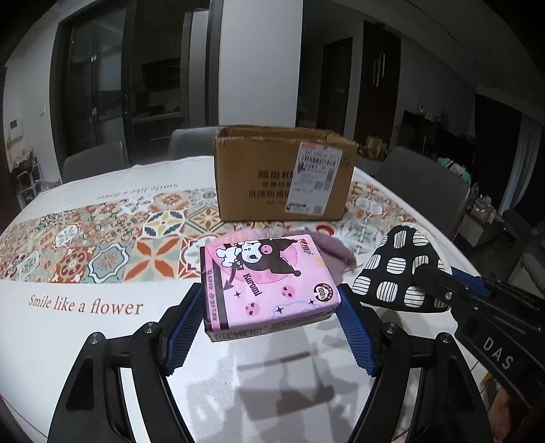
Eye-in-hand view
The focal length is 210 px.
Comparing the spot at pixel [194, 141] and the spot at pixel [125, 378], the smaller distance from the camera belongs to the spot at pixel [125, 378].
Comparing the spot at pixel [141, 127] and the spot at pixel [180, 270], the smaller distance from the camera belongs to the spot at pixel [180, 270].
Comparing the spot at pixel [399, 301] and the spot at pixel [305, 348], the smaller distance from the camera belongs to the spot at pixel [399, 301].
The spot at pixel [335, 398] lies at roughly 0.146 meters from the camera.
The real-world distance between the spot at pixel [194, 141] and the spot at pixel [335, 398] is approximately 0.839 meters.
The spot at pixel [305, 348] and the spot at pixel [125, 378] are 0.196 meters apart.
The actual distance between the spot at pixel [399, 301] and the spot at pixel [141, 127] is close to 3.761 meters.
